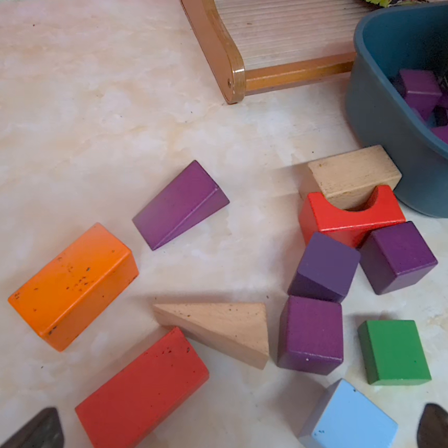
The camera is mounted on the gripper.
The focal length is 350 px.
The object referred to as the purple brick located at (191,197) is roughly 5.9cm long.
The width of the green cube is 3.2cm.
The purple brick located at (191,197) measures 3.2cm across.
The distance between the lens and the green cube is 19.5cm.
